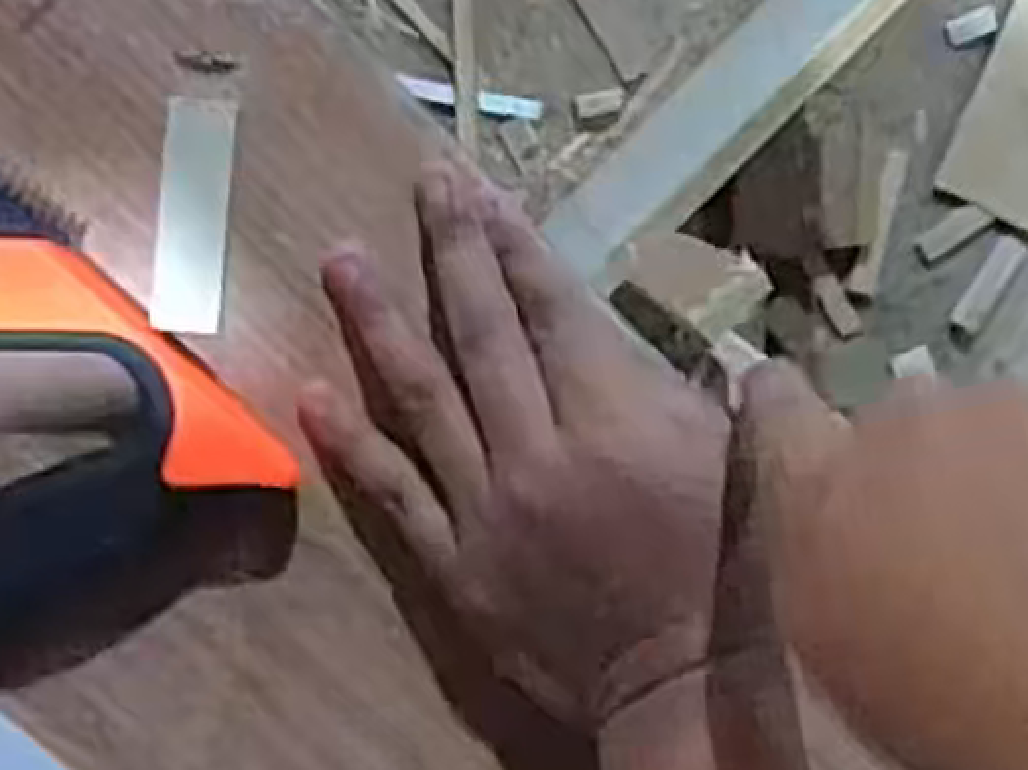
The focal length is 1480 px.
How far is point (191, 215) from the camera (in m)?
0.426
